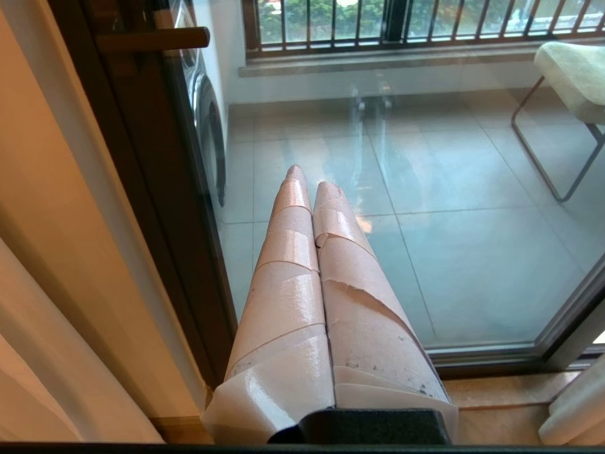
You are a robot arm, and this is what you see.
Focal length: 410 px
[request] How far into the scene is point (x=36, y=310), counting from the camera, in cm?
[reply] It's roughly 41.3 cm from the lens.
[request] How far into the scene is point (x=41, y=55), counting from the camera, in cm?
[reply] It's roughly 32.9 cm from the lens.
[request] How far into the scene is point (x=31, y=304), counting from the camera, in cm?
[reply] It's roughly 40.6 cm from the lens.
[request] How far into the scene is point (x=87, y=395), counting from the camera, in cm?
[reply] It's roughly 55.2 cm from the lens.
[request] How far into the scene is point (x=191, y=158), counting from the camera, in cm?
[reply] It's roughly 50.0 cm from the lens.
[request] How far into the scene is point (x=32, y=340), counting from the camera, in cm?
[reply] It's roughly 43.3 cm from the lens.
